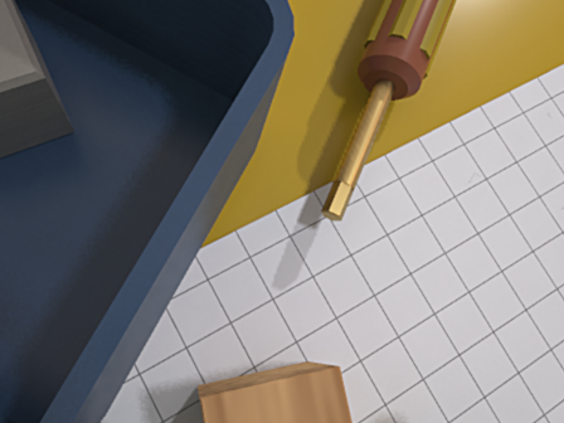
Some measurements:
Which is further into the scene, the surface at [50, 417] or the screwdriver at [393, 68]?
A: the surface at [50, 417] B: the screwdriver at [393, 68]
Answer:
B
Taking the block at [280, 417] as the reference, how far behind it is the surface at [540, 22] in depth?
A: 0.087m B: 0.166m
Answer:
A
Estimate how far from the lens the bin at [100, 202] is.
A: 0.048m B: 0.132m C: 0.079m
Answer:
B
The surface at [38, 273] is how far from the camera?
A: 0.124m B: 0.015m C: 0.031m D: 0.062m
Answer:
A
From where the camera stands, is the surface at [259, 29] or the surface at [555, 305] closer?
A: the surface at [555, 305] B: the surface at [259, 29]
Answer:
B
What's the range from the camera to the surface at [28, 335]?
A: 0.200m B: 0.335m C: 0.119m
Answer:
C
